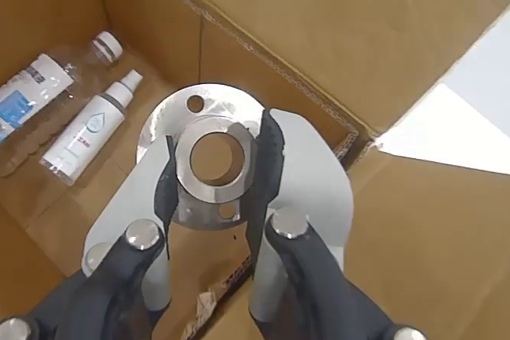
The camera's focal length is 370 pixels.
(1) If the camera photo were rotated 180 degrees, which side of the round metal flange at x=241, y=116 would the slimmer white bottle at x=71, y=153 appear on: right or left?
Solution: right
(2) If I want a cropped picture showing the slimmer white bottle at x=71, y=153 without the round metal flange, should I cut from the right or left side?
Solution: right
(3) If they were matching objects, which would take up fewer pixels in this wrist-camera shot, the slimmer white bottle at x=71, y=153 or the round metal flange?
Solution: the slimmer white bottle
